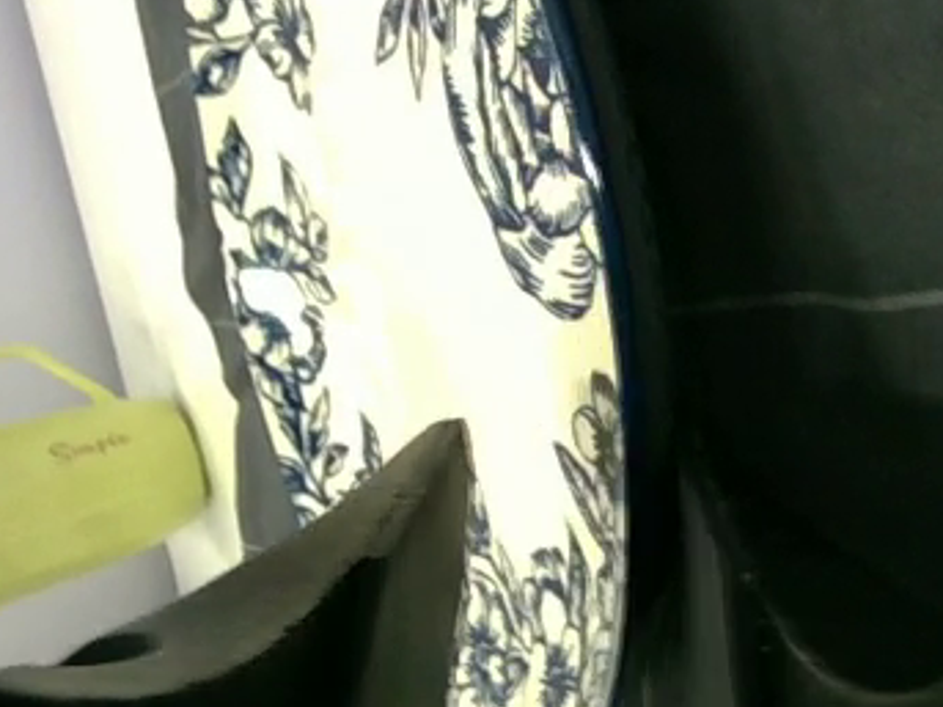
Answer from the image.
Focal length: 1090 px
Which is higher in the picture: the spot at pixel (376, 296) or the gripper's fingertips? the spot at pixel (376, 296)
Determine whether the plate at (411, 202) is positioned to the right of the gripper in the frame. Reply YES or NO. NO
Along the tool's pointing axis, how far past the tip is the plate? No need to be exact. 8 centimetres
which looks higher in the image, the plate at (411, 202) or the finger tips the plate at (411, 202)
